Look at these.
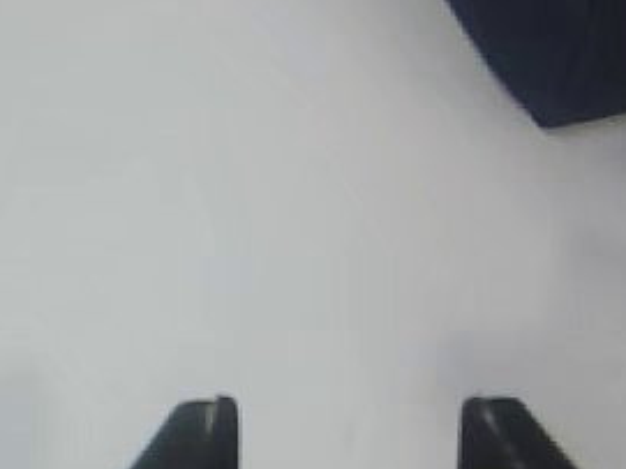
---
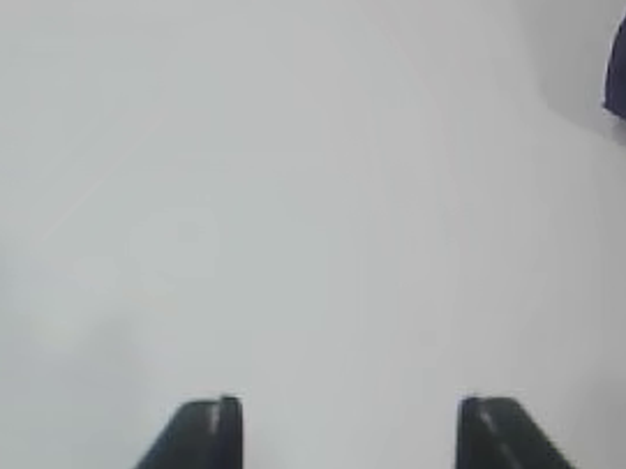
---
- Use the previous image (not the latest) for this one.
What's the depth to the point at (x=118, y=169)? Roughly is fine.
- About 429 mm
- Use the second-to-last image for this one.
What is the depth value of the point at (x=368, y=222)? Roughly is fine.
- About 407 mm
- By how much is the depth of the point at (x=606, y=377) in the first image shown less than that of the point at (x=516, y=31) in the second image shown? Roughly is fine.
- 78 mm
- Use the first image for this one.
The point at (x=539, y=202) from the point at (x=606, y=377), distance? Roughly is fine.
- About 72 mm
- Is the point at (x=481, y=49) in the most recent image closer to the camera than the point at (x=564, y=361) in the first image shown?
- No
